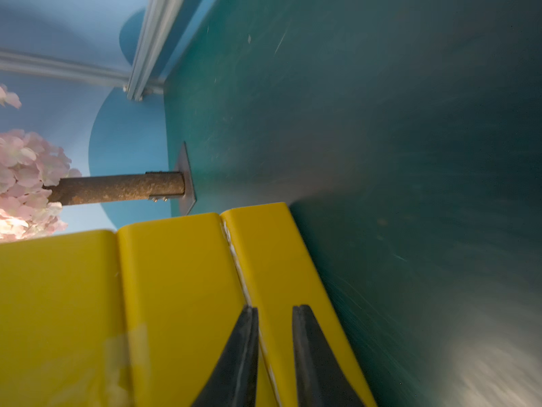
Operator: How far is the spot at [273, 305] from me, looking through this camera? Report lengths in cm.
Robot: ~17.3 cm
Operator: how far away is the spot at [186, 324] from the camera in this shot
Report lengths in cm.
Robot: ~15.1 cm
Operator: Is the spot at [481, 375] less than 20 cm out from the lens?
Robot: Yes
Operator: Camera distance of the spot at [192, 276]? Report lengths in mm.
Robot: ~166 mm
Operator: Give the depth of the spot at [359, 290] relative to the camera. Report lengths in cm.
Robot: ~18.4 cm
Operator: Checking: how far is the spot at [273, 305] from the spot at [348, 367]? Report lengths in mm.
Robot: ~72 mm
